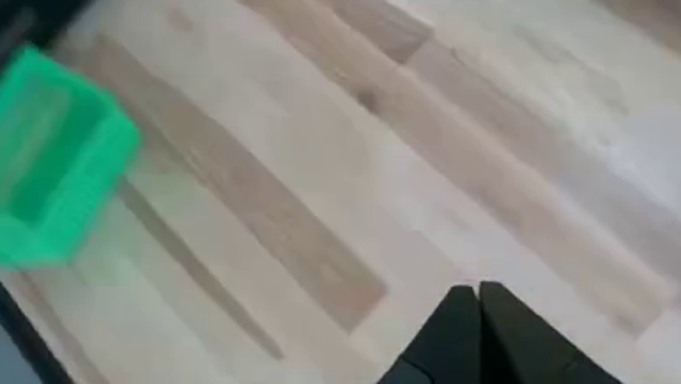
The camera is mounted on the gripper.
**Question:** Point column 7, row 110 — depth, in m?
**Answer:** 0.519 m

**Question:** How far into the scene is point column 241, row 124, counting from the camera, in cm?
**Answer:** 49.4 cm

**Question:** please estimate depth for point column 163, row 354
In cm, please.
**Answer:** 46.6 cm

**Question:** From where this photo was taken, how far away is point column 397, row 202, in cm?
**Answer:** 42.9 cm

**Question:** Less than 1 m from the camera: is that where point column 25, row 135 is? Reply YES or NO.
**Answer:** YES

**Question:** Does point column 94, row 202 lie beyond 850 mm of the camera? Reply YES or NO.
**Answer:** NO

